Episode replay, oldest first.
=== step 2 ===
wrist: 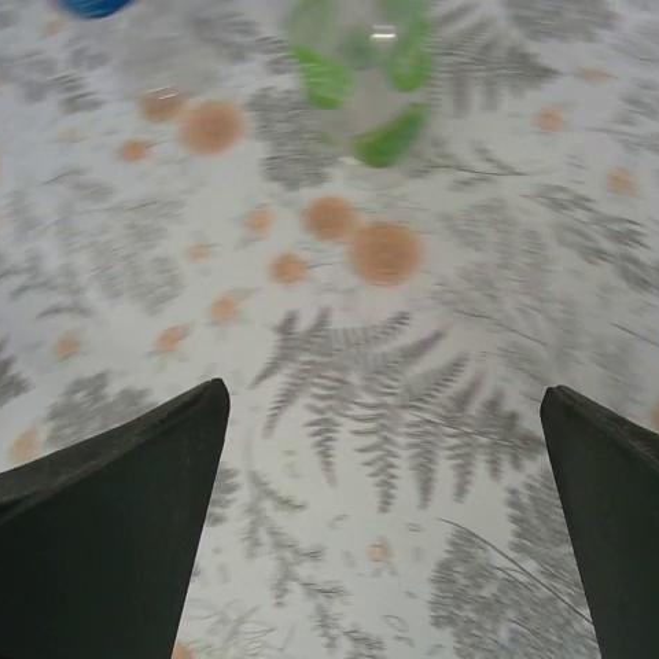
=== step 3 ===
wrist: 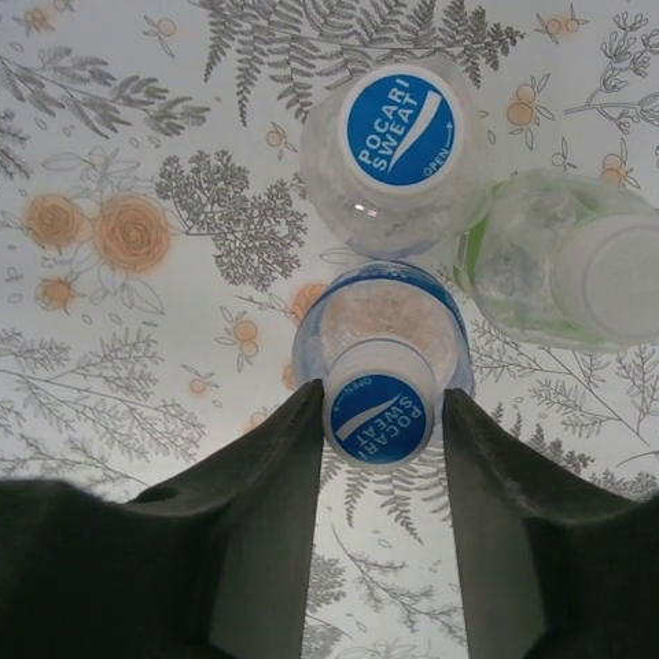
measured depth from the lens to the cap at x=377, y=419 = 0.136 m
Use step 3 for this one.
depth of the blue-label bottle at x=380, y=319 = 0.165 m
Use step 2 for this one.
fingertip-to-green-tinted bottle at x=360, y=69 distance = 0.215 m
